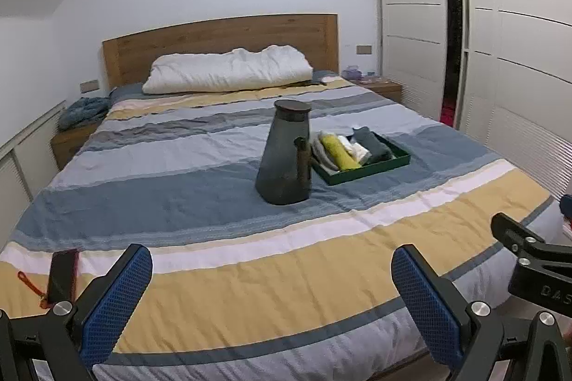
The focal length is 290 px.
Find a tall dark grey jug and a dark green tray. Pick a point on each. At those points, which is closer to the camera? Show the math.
Tall dark grey jug: at (284, 176), depth ≈ 64.0 cm
Dark green tray: at (402, 157), depth ≈ 77.1 cm
Comparison: 64.0 < 77.1
Answer: tall dark grey jug
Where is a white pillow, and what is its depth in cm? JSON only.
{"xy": [279, 65], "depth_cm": 139.3}
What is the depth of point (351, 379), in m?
0.387
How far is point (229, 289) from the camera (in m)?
0.467
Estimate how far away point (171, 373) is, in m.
0.337
